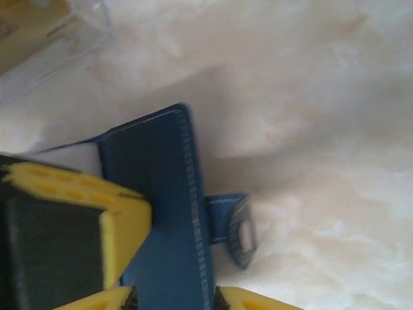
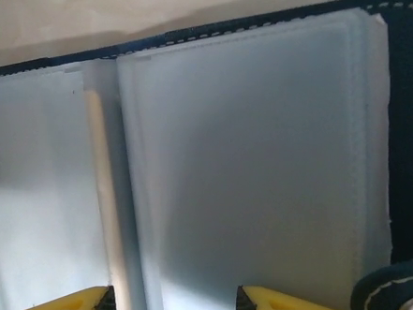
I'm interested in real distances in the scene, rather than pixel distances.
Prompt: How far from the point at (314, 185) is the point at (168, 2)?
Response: 63 mm.

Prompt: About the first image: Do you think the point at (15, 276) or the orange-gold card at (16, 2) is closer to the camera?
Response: The point at (15, 276).

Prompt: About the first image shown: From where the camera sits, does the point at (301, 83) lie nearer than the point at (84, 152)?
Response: Yep.

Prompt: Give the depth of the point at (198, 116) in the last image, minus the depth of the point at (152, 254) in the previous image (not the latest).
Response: -84 mm.

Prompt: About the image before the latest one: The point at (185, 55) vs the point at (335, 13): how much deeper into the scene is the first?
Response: 27 mm.

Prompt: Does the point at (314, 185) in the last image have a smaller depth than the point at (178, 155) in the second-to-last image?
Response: Yep.

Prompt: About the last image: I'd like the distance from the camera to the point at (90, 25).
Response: 112 mm.

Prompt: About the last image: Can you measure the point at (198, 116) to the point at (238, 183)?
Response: 19 mm.

